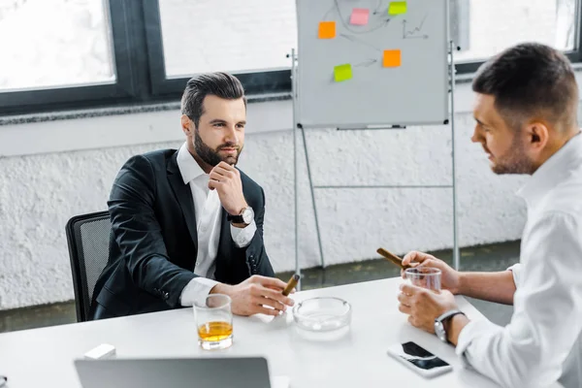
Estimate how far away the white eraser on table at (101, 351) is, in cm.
126.1
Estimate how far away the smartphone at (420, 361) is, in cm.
122.1
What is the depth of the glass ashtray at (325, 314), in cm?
141.0
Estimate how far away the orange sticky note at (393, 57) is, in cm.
293.2
